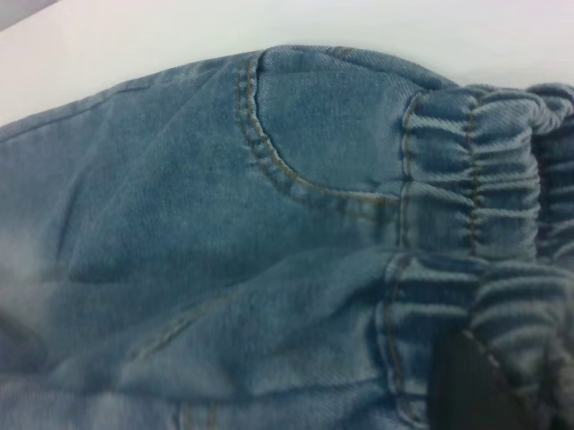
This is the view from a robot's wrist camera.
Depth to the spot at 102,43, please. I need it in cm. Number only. 36.7
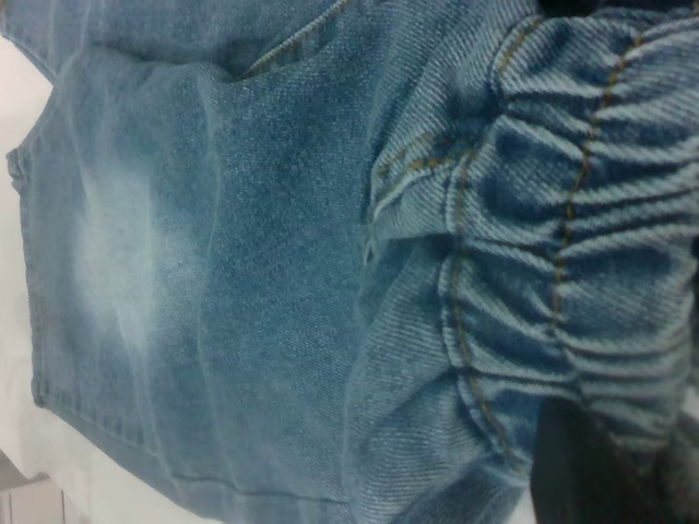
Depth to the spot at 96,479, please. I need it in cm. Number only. 41.1
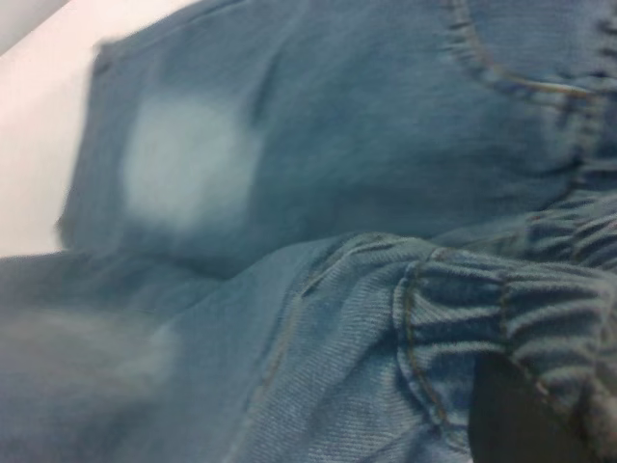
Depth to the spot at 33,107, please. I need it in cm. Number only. 65.6
